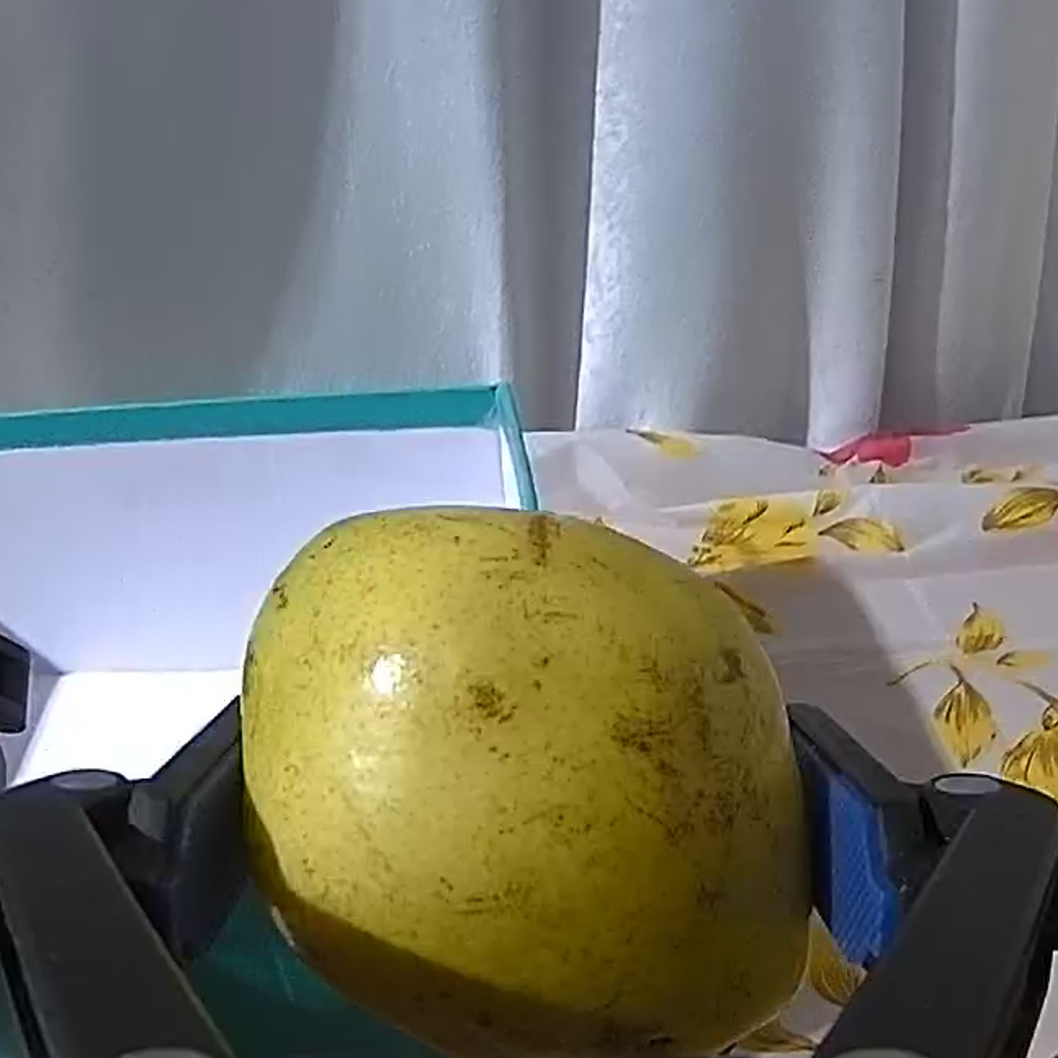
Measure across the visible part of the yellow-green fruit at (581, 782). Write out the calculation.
Actual size ~ 5.2 cm
Endpoints: (246, 790), (798, 777)
Size in pixels = sqrt((798 - 246)**2 + (790 - 777)**2) = 552 px
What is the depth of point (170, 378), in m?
0.551
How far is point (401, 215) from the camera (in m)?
0.537
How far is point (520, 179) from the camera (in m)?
0.536
